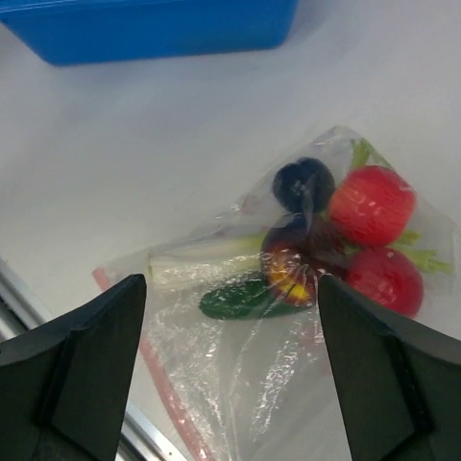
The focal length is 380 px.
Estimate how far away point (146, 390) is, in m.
0.402
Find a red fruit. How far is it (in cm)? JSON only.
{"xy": [371, 208], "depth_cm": 33.4}
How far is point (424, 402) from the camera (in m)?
0.068
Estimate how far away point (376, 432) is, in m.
0.091
